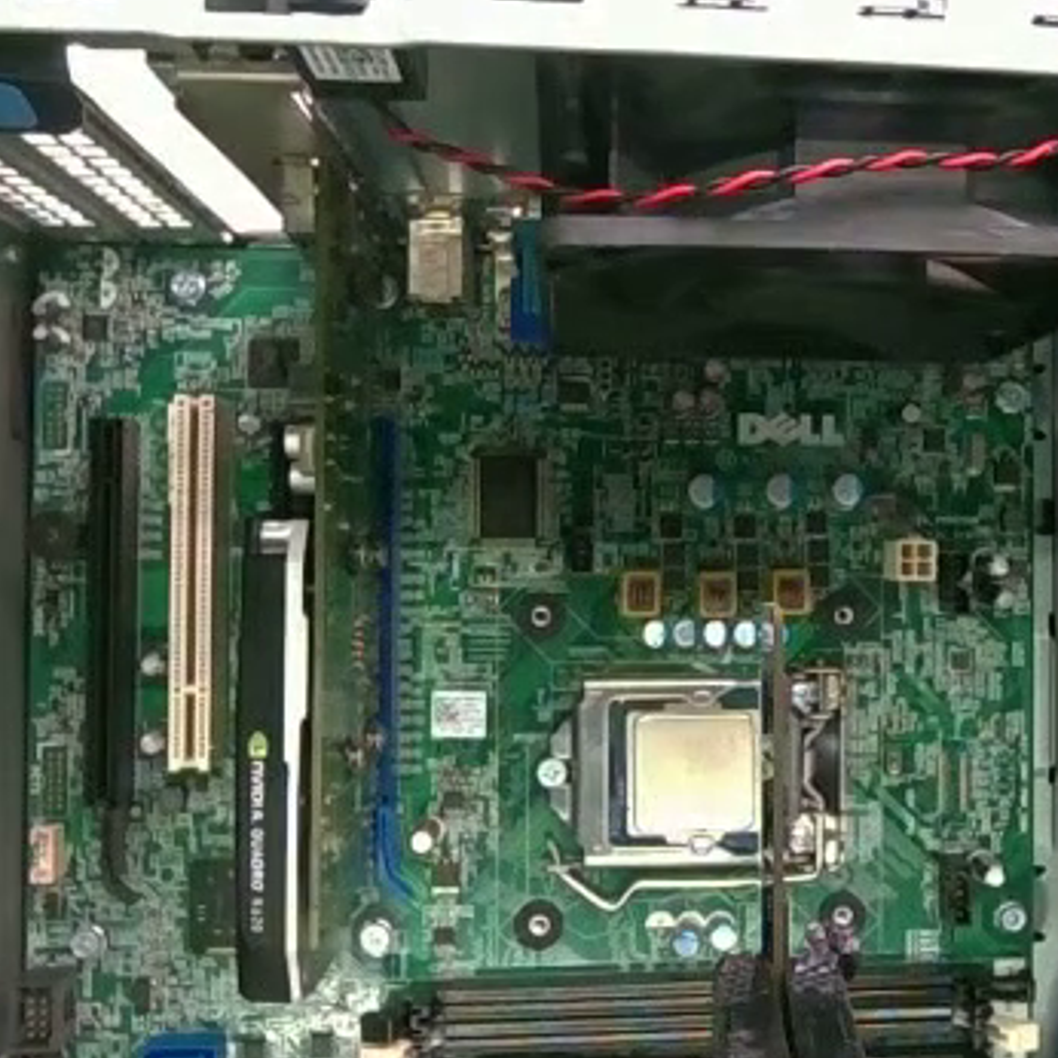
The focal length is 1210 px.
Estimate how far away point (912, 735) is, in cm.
30.6
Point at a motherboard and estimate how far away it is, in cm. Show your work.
Pixel: (457, 649)
Opposite edges: (32, 700), (1028, 751)
Apparent size = sqrt((1028 - 32)^2 + (751 - 700)^2) = 997 px
True size ≈ 24.3 cm
Distance = focal length * true size / apparent size = 1210 * 24.3 / 997 = 29.5 cm
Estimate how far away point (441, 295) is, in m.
0.271
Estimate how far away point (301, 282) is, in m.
0.291
